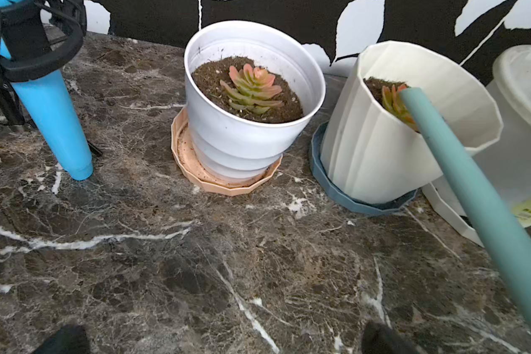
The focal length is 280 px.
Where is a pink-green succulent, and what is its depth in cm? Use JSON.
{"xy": [254, 91], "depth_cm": 26.9}
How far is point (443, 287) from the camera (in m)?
0.293
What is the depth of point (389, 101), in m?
0.288
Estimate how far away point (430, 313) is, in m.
0.277
